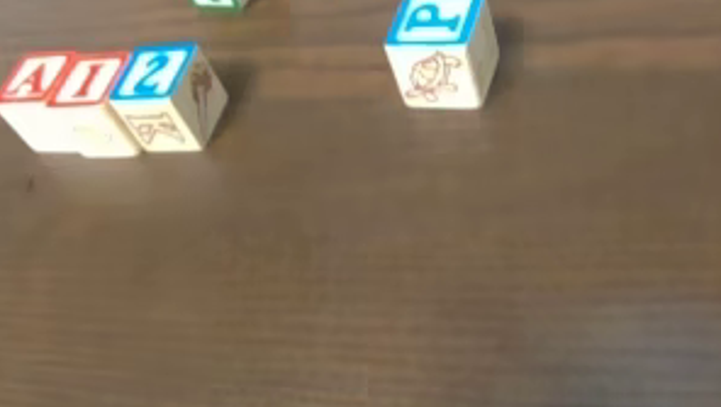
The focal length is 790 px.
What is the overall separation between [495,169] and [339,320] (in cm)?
7.2

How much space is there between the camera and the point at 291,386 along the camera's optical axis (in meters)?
0.233

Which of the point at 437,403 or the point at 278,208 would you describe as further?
the point at 278,208

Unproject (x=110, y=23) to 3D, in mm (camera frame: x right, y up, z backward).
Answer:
(-124, 90, -393)

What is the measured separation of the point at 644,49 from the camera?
10.77 inches

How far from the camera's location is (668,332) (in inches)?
8.22

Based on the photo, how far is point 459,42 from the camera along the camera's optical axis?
0.853ft

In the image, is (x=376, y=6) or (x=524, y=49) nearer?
(x=524, y=49)

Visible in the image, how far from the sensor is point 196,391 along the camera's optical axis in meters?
0.242

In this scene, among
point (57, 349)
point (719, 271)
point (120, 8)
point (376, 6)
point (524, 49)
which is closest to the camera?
point (719, 271)

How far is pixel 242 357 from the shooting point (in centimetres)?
24.5

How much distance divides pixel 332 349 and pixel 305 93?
117 millimetres

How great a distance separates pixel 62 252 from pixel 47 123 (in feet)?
0.187

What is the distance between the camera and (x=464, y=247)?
245 millimetres

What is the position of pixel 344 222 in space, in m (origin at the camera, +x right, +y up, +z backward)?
(-0.005, -0.007, -0.266)

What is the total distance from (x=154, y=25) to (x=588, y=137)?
0.221 metres

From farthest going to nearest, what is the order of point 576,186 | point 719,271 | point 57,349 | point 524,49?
point 524,49, point 57,349, point 576,186, point 719,271

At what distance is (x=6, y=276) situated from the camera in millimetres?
301

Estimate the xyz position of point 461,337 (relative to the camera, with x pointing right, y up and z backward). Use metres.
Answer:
(0.029, -0.038, -0.227)

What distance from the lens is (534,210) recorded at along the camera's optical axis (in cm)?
24.6

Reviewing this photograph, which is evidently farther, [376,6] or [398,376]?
[376,6]

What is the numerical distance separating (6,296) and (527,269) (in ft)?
0.628

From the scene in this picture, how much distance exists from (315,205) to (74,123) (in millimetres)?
110
